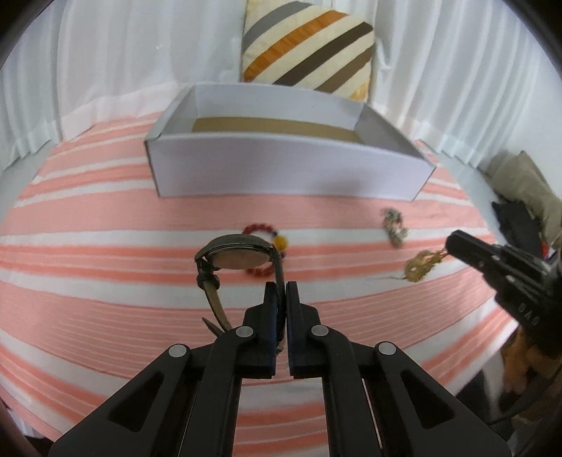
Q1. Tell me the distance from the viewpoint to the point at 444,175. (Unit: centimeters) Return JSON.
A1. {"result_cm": 55}

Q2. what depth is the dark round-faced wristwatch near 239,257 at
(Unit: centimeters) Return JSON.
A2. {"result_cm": 12}

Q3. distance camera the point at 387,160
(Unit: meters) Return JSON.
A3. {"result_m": 0.30}

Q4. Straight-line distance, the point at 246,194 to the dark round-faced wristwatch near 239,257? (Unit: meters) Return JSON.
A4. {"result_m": 0.22}

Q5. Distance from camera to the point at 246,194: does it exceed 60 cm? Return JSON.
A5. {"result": false}

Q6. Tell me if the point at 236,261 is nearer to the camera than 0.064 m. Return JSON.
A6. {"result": false}

